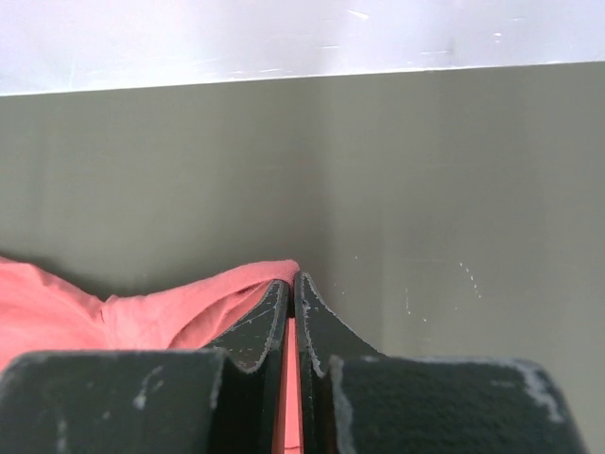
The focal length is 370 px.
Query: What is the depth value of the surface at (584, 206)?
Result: 0.262 m
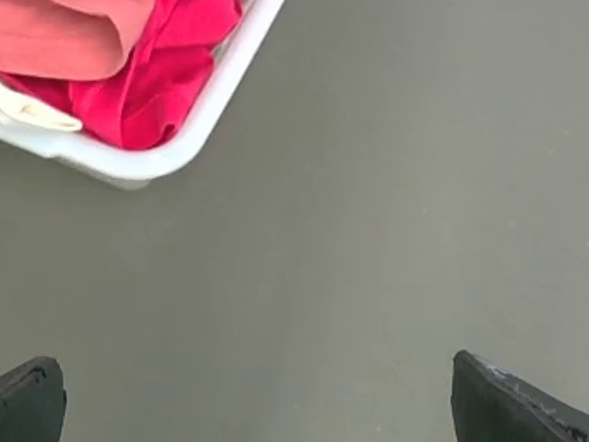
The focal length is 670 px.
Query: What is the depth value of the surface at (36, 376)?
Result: 0.127 m
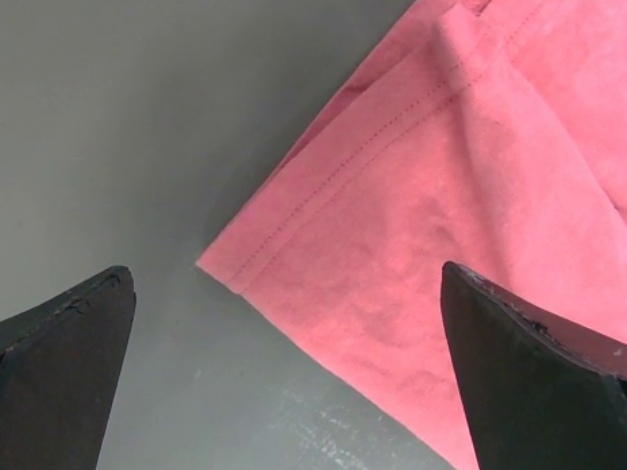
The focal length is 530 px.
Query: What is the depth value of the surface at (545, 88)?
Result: 0.192 m
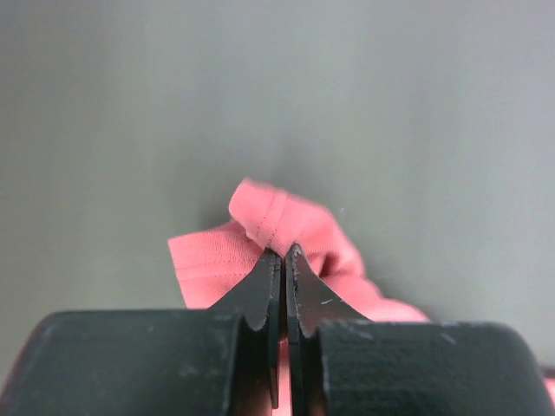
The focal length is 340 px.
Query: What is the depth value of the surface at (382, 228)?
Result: 0.218 m
